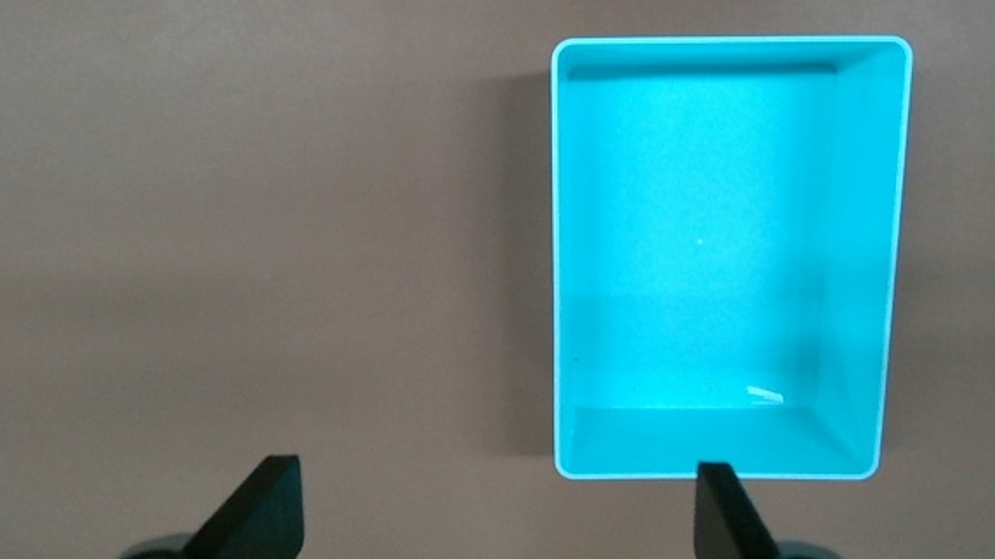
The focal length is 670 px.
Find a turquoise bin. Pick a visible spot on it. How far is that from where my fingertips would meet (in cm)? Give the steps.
Where the fingertips would meet: pixel (505, 473), depth ≈ 16.4 cm
Turquoise bin: pixel (728, 169), depth ≈ 55.0 cm
Ahead = object depth − fingertip depth = 55.0 − 16.4 = 38.6 cm
Right of the fingertips ≈ 15.7 cm
Down from the fingertips ≈ -10.8 cm
Total distance = √(ahead² + right² + down²) = √(38.6² + 15.7² + (-10.8)²) = 43.0 cm
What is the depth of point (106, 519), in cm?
62.3
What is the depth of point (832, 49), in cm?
45.9
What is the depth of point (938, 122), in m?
0.54
